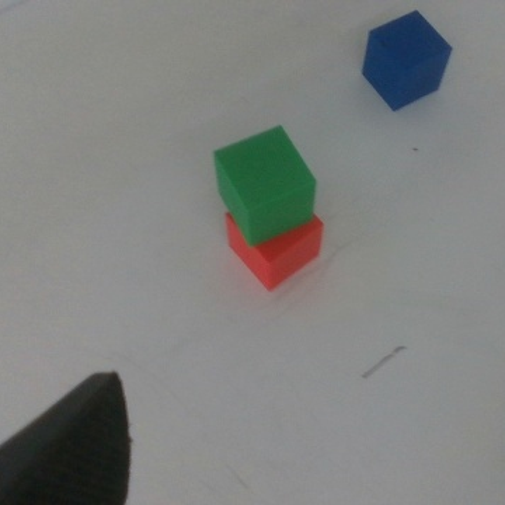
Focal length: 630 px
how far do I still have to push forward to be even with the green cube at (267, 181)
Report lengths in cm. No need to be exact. 29 centimetres
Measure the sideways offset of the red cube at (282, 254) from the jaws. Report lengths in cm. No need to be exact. Left 2 centimetres
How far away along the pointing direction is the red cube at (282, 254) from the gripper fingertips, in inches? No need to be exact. 12 inches
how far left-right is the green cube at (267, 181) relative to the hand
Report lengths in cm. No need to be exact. Left 3 centimetres
